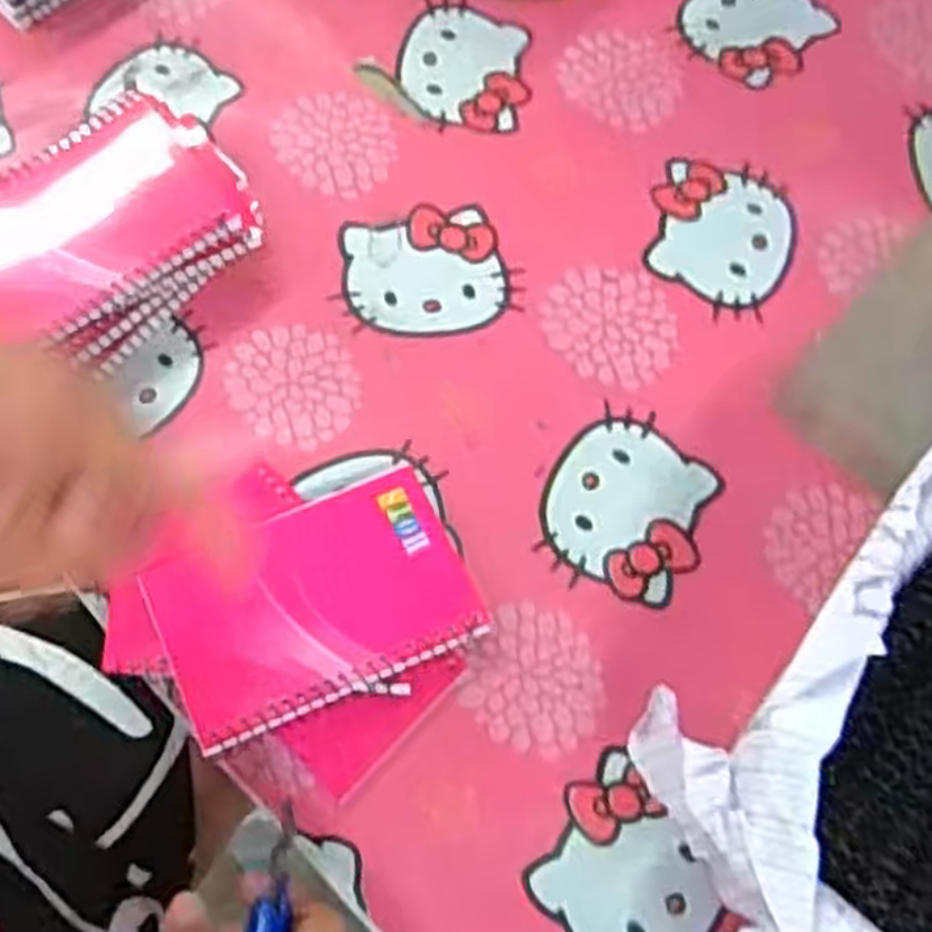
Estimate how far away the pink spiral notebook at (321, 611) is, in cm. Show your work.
Opposite edges: (106, 660), (435, 501)
Actual size ~ 15.9 cm
Size in the image = sqrt((435 - 106)**2 + (660 - 501)**2) = 365 px
Focal length ~ 1030 px
Distance = focal length * actual size / size in the image = 1030 * 15.9 / 365 = 44.9 cm
